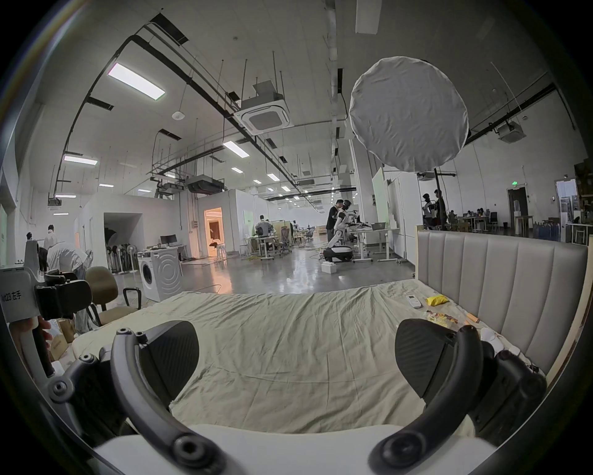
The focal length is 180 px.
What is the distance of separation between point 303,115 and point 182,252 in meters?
7.426

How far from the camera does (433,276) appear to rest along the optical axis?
819mm

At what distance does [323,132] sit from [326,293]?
718.6 centimetres

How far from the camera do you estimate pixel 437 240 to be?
0.773m

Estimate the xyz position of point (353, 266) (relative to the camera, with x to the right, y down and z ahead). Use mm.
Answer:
(1218, 613, 3631)

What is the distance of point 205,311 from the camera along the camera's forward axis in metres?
0.945

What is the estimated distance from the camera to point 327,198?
7412 millimetres

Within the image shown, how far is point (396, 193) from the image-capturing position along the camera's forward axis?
3.372 meters

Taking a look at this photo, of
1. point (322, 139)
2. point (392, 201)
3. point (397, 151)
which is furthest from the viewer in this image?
point (322, 139)

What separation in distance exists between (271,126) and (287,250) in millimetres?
4512

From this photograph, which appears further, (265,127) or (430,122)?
(265,127)

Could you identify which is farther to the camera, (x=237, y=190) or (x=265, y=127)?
(x=237, y=190)

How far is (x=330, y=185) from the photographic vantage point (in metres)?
7.469

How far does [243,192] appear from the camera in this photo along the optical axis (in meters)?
7.621

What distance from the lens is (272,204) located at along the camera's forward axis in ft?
24.884

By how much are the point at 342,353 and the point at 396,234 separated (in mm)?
3870

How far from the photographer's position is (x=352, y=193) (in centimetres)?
709.1

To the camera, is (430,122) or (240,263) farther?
(240,263)

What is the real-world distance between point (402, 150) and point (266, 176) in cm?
745.8

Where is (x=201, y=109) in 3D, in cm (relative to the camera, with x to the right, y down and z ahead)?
(-305.1, -410.0, 410.4)

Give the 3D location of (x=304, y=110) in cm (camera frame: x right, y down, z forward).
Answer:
(25.4, -444.7, 508.6)

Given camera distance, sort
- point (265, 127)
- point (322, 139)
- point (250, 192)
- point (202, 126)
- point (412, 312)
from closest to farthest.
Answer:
point (412, 312)
point (265, 127)
point (202, 126)
point (322, 139)
point (250, 192)

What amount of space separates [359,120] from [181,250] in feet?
26.153
